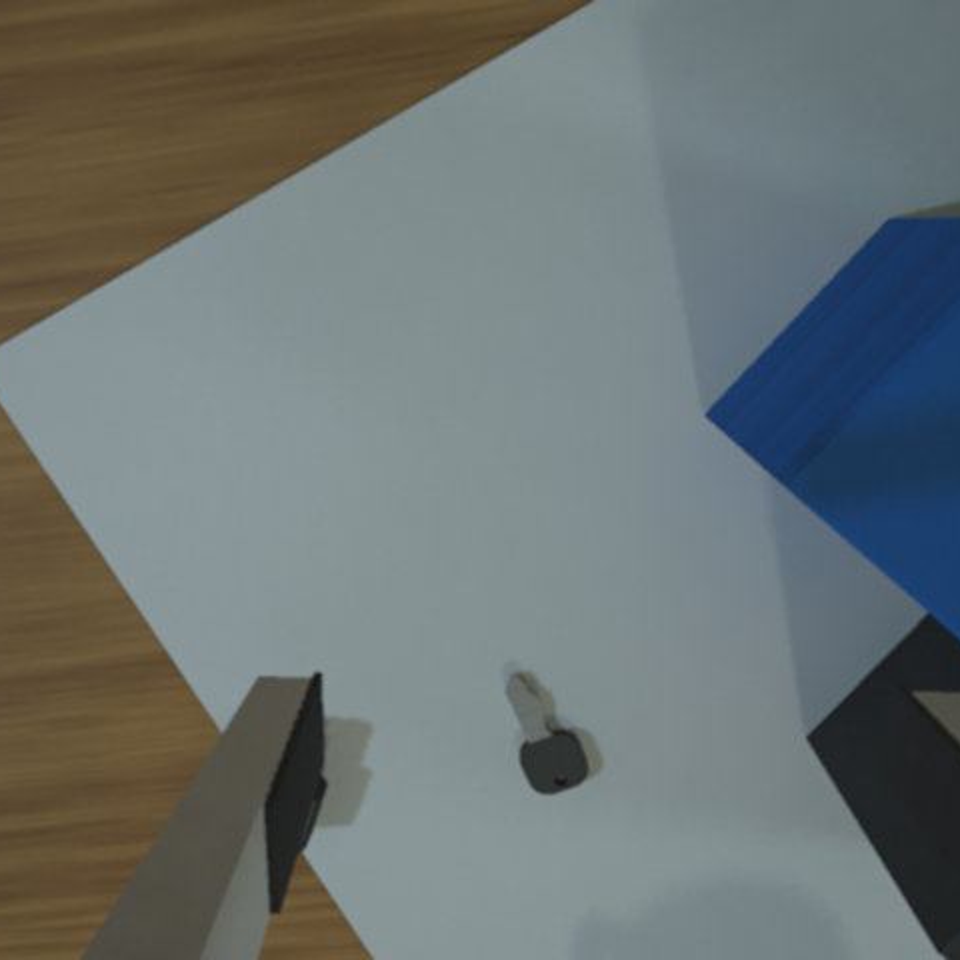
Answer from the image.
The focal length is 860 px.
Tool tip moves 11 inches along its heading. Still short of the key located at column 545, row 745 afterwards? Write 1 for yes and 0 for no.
0
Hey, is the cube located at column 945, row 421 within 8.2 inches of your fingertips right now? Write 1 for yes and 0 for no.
1
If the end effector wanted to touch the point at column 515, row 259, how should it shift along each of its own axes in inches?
0.3 to the left, then 2.2 up, then 4.7 forward
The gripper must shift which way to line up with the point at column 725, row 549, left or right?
right
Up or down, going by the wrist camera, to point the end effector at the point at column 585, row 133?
up
